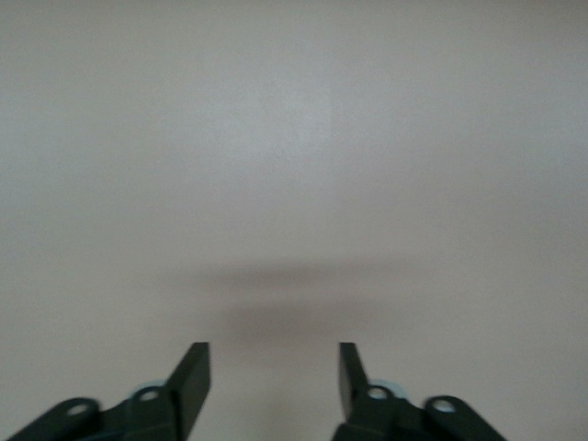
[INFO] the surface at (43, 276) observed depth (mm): 549
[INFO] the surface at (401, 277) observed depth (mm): 555
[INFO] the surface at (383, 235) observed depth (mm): 545
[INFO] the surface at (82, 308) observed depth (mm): 558
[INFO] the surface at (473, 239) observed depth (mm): 545
